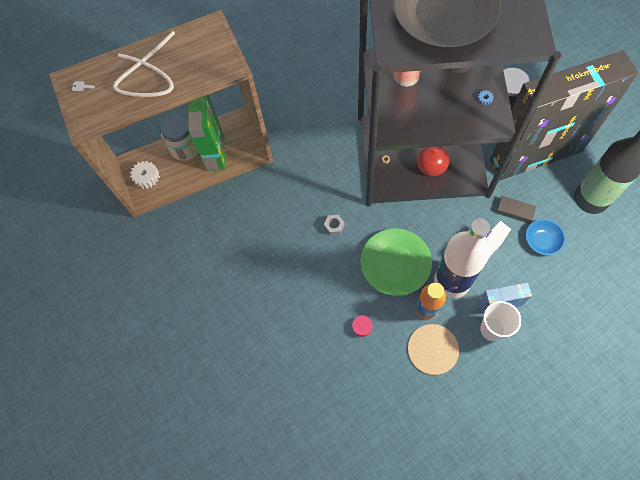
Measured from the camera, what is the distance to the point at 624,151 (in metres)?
1.132

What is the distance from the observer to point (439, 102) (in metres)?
1.154

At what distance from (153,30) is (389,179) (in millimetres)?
725

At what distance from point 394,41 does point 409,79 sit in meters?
0.234

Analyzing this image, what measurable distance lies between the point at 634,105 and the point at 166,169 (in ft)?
3.556

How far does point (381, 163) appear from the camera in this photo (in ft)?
4.520

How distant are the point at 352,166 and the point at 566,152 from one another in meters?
0.469

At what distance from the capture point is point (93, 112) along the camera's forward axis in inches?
42.86

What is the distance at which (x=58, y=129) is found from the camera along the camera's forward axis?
146.6 cm

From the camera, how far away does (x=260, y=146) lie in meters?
1.413

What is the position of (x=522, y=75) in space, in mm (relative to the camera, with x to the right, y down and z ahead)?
(438, -356, 1330)

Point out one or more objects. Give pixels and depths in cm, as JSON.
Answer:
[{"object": "nut", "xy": [331, 220], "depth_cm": 133.7}]

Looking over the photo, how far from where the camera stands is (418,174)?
4.474ft

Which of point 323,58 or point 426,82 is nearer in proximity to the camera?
point 426,82

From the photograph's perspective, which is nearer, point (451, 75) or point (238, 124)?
point (451, 75)

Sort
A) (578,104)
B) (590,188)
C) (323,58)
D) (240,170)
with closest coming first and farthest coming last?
(578,104) < (590,188) < (240,170) < (323,58)

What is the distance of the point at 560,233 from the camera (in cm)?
129.4

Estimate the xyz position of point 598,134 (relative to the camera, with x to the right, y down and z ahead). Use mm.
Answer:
(631, -239, 1394)
